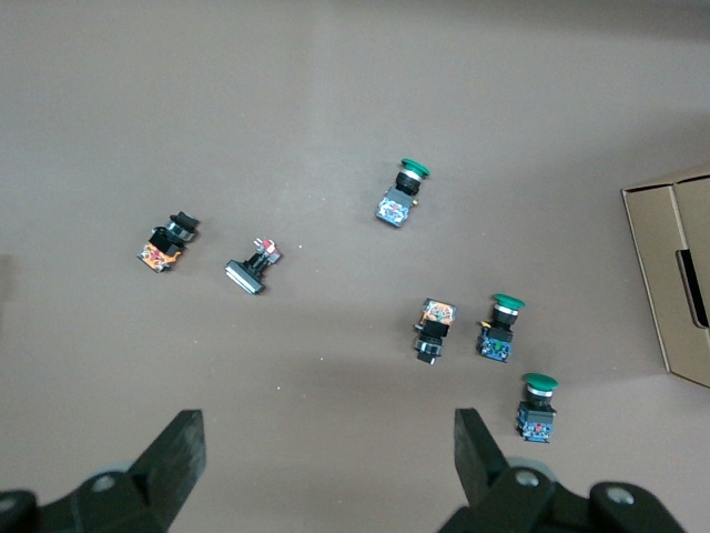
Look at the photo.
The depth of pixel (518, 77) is 52.6 cm.
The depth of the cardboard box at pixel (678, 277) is 47.5 cm.
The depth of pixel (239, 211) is 53.9 cm.
